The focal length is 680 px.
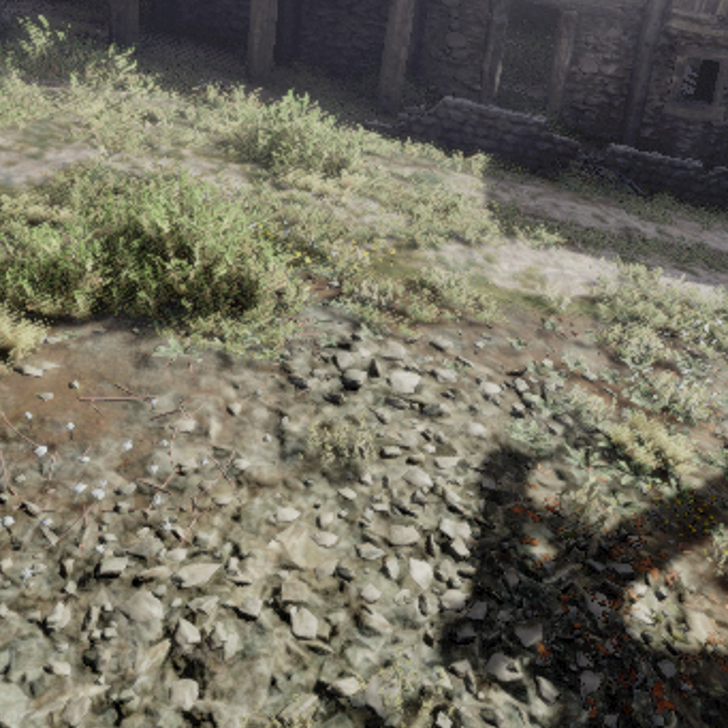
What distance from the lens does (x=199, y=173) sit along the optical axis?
8.17 meters

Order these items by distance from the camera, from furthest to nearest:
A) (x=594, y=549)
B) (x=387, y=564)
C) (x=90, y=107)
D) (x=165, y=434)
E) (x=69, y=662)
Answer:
(x=90, y=107)
(x=165, y=434)
(x=594, y=549)
(x=387, y=564)
(x=69, y=662)

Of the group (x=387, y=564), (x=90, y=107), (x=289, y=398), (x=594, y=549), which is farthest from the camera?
(x=90, y=107)

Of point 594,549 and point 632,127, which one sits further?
point 632,127

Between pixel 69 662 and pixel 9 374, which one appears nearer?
pixel 69 662

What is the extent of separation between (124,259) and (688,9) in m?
12.4

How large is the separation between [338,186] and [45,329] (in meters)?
4.27

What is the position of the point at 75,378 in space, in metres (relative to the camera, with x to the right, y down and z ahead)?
(-1.87, 0.07, 5.05)

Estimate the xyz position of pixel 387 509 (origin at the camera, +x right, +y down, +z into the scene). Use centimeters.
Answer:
(18, 89, 438)

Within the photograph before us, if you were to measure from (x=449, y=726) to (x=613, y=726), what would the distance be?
83 centimetres

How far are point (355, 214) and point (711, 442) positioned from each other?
4637 millimetres

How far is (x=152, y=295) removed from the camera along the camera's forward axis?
5573 mm

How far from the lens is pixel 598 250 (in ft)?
26.5

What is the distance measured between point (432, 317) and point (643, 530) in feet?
9.12

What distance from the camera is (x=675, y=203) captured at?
34.4 feet

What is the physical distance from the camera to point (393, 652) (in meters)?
3.56

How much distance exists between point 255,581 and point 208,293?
2664 millimetres

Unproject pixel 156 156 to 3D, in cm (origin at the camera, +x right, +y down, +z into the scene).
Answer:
(-218, -229, 785)

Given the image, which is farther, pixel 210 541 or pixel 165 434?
pixel 165 434

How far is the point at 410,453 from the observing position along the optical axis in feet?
15.9

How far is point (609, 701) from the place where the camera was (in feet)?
11.4

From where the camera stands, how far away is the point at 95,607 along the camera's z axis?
365 centimetres

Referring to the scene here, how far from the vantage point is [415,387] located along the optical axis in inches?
216
